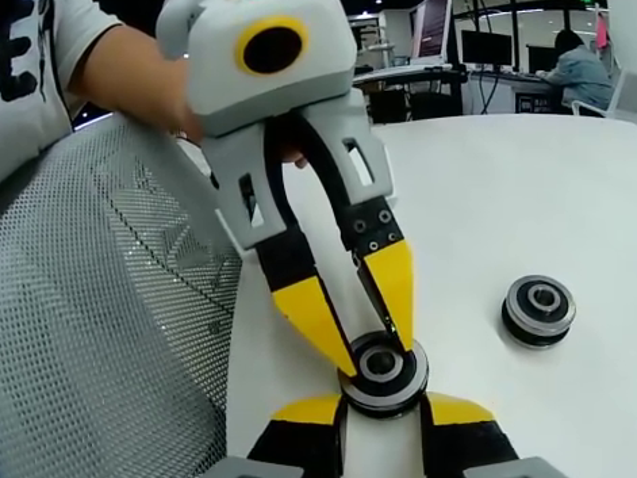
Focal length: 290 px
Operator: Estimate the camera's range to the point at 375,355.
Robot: 11.8 centimetres.
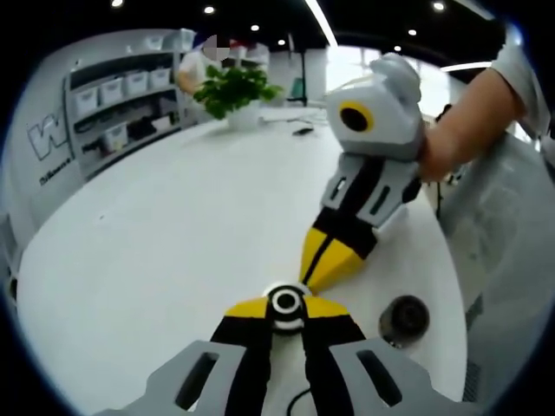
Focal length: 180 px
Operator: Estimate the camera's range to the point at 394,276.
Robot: 14.8 centimetres.
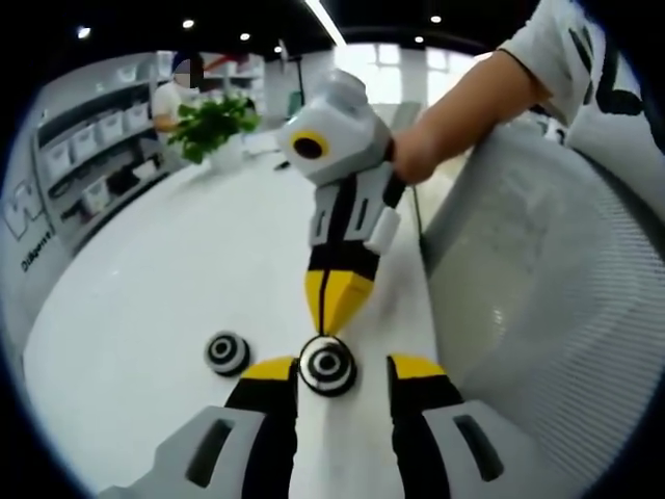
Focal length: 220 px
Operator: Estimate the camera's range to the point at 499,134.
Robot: 17.0 centimetres.
